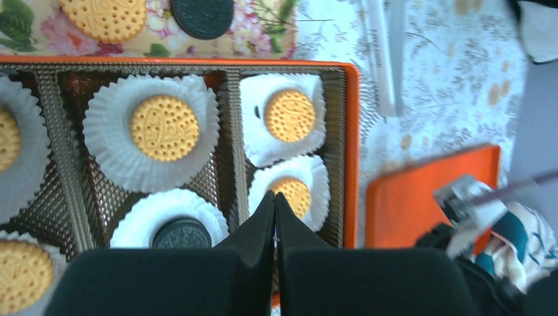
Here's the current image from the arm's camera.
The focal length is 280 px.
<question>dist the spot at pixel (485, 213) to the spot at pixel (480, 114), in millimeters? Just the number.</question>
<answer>301</answer>
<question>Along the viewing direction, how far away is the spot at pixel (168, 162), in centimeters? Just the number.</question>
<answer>22.2</answer>
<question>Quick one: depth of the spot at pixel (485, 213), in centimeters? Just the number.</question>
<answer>24.1</answer>
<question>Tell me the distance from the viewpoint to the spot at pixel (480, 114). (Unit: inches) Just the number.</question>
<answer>18.4</answer>
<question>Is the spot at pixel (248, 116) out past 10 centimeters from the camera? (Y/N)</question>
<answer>Y</answer>
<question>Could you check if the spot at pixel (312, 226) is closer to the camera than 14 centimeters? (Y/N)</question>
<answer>N</answer>
